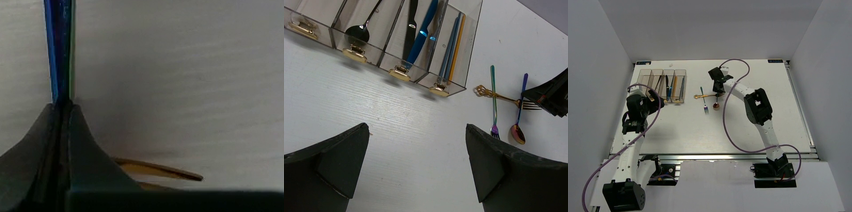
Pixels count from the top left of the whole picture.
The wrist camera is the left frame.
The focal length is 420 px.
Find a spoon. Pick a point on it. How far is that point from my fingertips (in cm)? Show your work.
Where the fingertips would meet: pixel (63, 115), depth ≈ 14.9 cm
Spoon: pixel (57, 10), depth ≈ 14.2 cm
Forward = object depth - fingertip depth = 14.2 - 14.9 = -0.7 cm
Right of the fingertips ≈ -0.2 cm
Down from the fingertips ≈ -3.7 cm
Straight-line distance = √(forward² + right² + down²) = √((-0.7)² + (-0.2)² + (-3.7)²) = 3.8 cm
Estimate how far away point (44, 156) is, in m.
0.096
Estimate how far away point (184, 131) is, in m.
0.150
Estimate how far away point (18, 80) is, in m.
0.151
